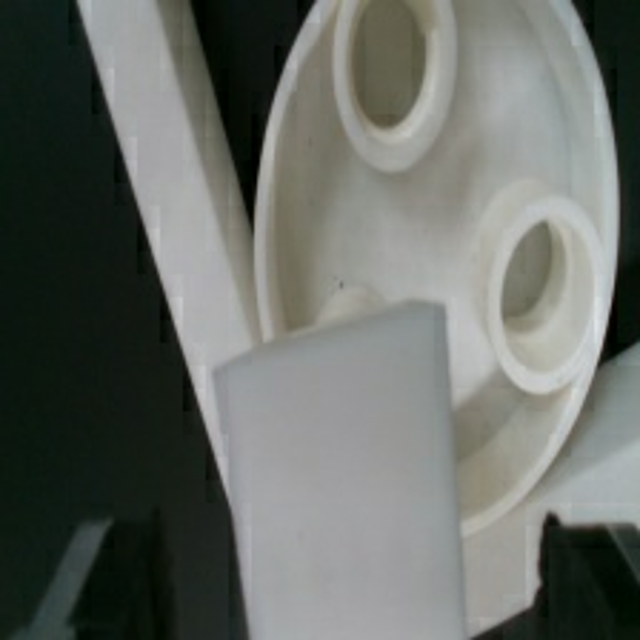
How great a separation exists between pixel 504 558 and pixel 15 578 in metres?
0.194

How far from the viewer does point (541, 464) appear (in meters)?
0.135

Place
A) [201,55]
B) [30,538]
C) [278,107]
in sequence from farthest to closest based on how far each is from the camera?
1. [30,538]
2. [201,55]
3. [278,107]

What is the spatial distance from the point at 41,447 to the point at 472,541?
163 millimetres

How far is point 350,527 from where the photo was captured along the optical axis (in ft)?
0.247

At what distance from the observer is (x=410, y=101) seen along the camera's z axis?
144 mm

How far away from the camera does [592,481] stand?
13.6 cm

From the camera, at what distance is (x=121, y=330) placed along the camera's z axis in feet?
0.556

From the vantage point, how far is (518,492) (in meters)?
0.137

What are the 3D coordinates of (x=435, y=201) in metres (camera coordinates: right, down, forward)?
(0.036, -0.021, 0.147)

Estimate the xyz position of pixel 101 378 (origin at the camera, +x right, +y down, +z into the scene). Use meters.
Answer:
(-0.085, 0.014, 0.173)

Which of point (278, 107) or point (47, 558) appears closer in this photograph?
point (278, 107)

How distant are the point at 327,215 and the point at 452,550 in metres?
0.086

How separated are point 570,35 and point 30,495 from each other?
0.212 metres

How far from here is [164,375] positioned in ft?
0.562

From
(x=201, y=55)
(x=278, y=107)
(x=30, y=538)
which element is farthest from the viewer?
(x=30, y=538)

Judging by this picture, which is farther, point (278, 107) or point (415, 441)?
point (278, 107)

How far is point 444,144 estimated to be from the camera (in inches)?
5.67

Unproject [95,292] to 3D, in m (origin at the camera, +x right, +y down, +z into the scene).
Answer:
(-0.085, -0.005, 0.168)

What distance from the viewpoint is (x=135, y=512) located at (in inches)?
7.16

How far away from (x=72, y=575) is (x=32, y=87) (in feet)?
0.412
